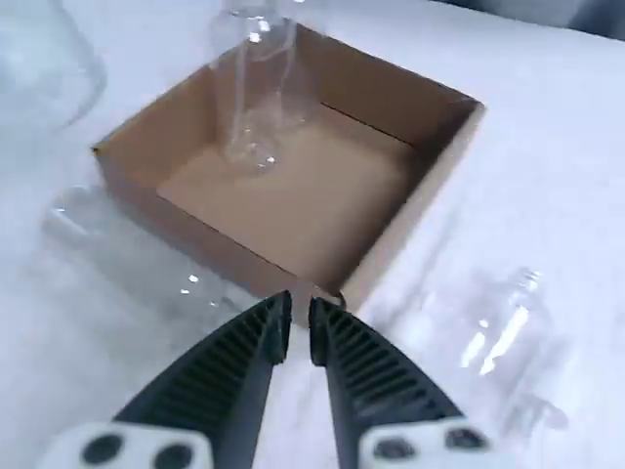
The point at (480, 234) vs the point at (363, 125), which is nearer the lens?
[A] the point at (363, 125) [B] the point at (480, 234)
B
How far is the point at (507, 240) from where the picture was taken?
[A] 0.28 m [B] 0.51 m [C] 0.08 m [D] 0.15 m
A
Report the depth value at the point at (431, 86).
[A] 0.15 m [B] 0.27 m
B
